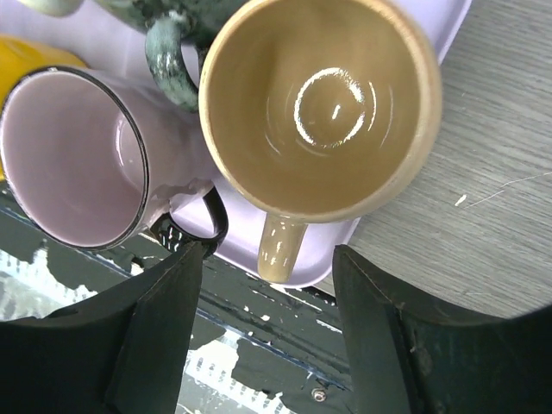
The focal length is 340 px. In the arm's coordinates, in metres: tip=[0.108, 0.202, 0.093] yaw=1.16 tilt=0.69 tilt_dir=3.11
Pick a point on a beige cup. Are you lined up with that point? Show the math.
Beige cup: pixel (321, 99)
Where the gripper would land if lowered straight down: (269, 247)
Offset right in the picture ≈ 0.012 m
Offset up in the picture ≈ 0.068 m
Picture right, in the arm's axes = (cos(yaw), sin(yaw)) = (cos(1.16), sin(1.16)) = (0.399, 0.917)
Picture up, in the arm's axes = (-sin(yaw), cos(yaw)) = (-0.917, 0.399)
Move = offset right × picture right + offset up × picture up = 0.012 × (0.399, 0.917) + 0.068 × (-0.917, 0.399) = (-0.058, 0.038) m
Goal = tip + move = (0.108, 0.202) + (-0.058, 0.038) = (0.050, 0.240) m
Length of the move = √((-0.058)² + 0.038²) = 0.069 m
Lined up (within 0.02 m)? 0.069 ≥ 0.02, so no
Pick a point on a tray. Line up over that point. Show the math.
Tray: pixel (108, 45)
Where the gripper would land if lowered straight down: (269, 247)
Offset right in the picture ≈ -0.140 m
Offset up in the picture ≈ 0.109 m
Picture right, in the arm's axes = (cos(yaw), sin(yaw)) = (cos(1.16), sin(1.16)) = (0.399, 0.917)
Picture up, in the arm's axes = (-sin(yaw), cos(yaw)) = (-0.917, 0.399)
Move = offset right × picture right + offset up × picture up = -0.140 × (0.399, 0.917) + 0.109 × (-0.917, 0.399) = (-0.156, -0.085) m
Goal = tip + move = (0.108, 0.202) + (-0.156, -0.085) = (-0.048, 0.117) m
Length of the move = √((-0.156)² + (-0.085)²) = 0.178 m
Lined up to begin with (within 0.02 m)? 0.178 ≥ 0.02, so no
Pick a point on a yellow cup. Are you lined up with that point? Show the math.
Yellow cup: pixel (21, 56)
Where the gripper would land if lowered straight down: (269, 247)
Offset right in the picture ≈ -0.164 m
Offset up in the picture ≈ 0.096 m
Picture right, in the arm's axes = (cos(yaw), sin(yaw)) = (cos(1.16), sin(1.16)) = (0.399, 0.917)
Picture up, in the arm's axes = (-sin(yaw), cos(yaw)) = (-0.917, 0.399)
Move = offset right × picture right + offset up × picture up = -0.164 × (0.399, 0.917) + 0.096 × (-0.917, 0.399) = (-0.153, -0.112) m
Goal = tip + move = (0.108, 0.202) + (-0.153, -0.112) = (-0.045, 0.090) m
Length of the move = √((-0.153)² + (-0.112)²) = 0.190 m
Lined up (within 0.02 m)? 0.190 ≥ 0.02, so no
